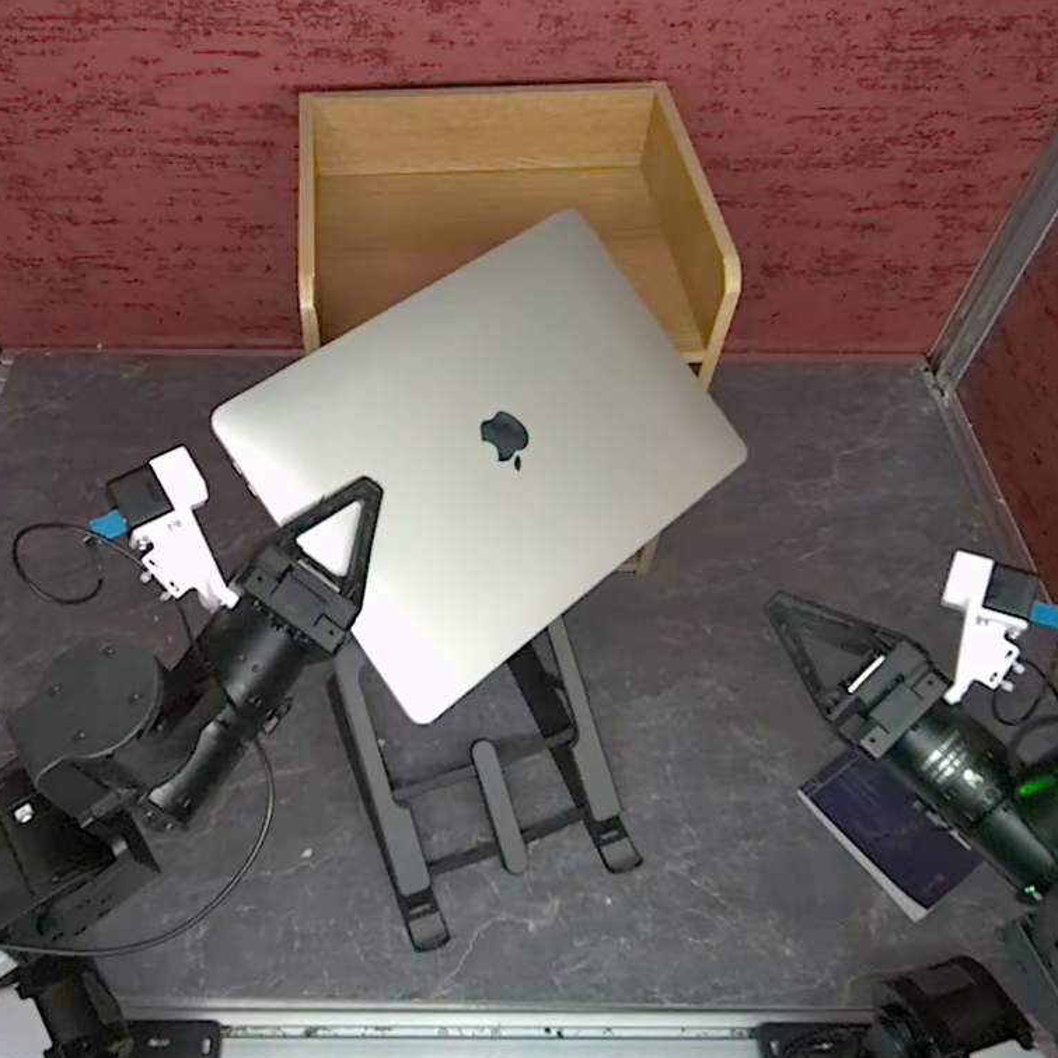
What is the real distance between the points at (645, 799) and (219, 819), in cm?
37.4
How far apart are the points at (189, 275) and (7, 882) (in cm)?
81.6
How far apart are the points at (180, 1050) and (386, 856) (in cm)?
20.4
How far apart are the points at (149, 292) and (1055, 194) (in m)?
1.00
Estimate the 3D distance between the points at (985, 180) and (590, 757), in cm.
74.4
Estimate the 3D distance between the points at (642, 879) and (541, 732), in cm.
14.6
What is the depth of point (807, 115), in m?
1.02
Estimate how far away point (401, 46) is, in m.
0.96
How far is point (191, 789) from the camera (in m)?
0.50
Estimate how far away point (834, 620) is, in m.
0.59
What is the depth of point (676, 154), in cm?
83.0
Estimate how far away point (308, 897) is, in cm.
84.1
